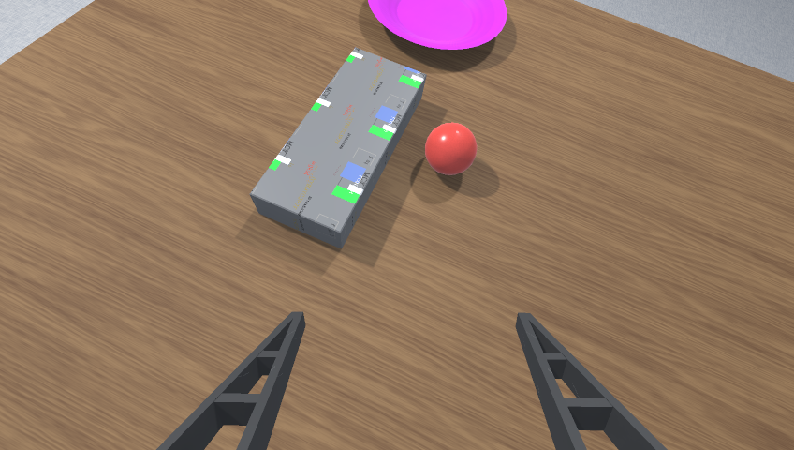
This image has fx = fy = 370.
> how far left-right is the plate at x=442, y=21 relative to the hand
Give it in millimetres. Just the number. Use signs: + is right.
+36
> Would you say the box at x=340, y=148 is less than 300 mm from the gripper's fingertips?
Yes.
> quick check: the ball at x=450, y=148 left or right of the tool tip
right
> What left-right and up-down translation of the end effector aligns it with the spot at pixel x=113, y=14, leaving depth alone (millimetres)? Just the number. Positive means right and down.
-292, -87
> Which of the two, the spot at pixel x=123, y=13 or the spot at pixel x=88, y=233, is closer to the fingers of the gripper?
spot at pixel x=88, y=233
> What is the projected distance from the fingertips to the plate at x=442, y=21 along the approach direction (millimetres)? Just the number.
382
> Forward gap along the approach axis between gripper tips and the ball at x=450, y=148 (millimetres)? Just the number.
197
